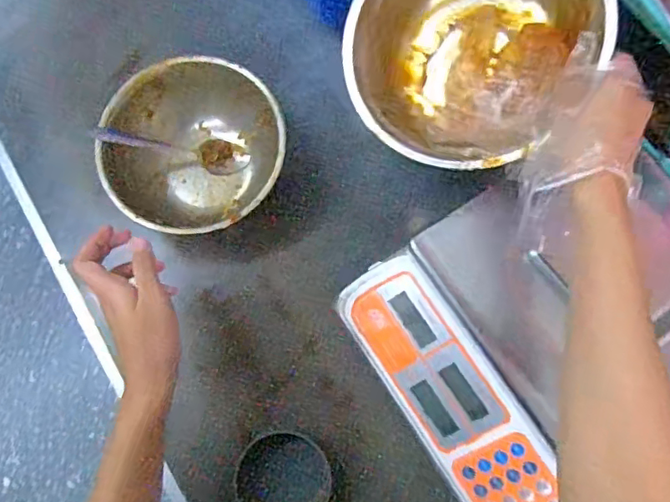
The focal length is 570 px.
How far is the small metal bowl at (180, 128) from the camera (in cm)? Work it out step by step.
Opposite edges: (94, 145), (286, 145)
Real span ≈ 20.6 cm
Apparent span = 286 − 94 = 192 px
Distance from the camera = focal length × real span ÷ apparent span = 570 × 20.6 ÷ 192 = 61.2 cm
